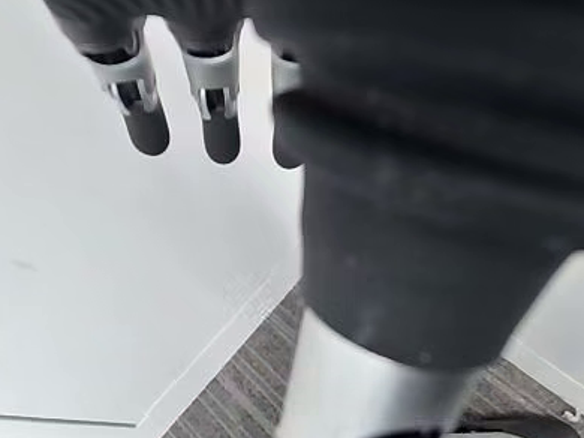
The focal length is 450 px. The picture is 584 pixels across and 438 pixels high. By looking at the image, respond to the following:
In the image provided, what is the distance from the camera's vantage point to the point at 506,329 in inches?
2.69

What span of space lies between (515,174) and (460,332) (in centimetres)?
2.3

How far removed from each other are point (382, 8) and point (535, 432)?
0.66 metres

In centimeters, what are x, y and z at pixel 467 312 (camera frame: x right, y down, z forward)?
(2.4, 1.3, 6.2)

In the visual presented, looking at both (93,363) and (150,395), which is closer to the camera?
(93,363)

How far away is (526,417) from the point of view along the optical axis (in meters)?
0.58

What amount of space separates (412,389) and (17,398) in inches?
18.13

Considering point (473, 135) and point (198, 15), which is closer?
point (473, 135)

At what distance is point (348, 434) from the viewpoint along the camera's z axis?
0.07 meters

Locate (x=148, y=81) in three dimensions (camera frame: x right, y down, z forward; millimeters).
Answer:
(-47, -45, 147)

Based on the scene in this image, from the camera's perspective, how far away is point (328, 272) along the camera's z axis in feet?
0.21

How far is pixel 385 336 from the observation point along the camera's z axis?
0.06 m

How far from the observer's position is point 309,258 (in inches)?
2.76

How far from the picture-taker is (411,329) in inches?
2.45

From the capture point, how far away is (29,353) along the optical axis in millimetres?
392

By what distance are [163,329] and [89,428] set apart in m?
0.15

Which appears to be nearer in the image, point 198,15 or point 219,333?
point 198,15

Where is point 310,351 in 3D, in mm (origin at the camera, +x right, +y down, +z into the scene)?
(3, 22, 74)

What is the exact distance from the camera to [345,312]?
0.07 m

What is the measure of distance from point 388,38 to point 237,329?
0.65 metres

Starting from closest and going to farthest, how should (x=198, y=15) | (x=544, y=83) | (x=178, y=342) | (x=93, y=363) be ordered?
(x=544, y=83)
(x=198, y=15)
(x=93, y=363)
(x=178, y=342)

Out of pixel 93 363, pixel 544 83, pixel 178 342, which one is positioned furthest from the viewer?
pixel 178 342
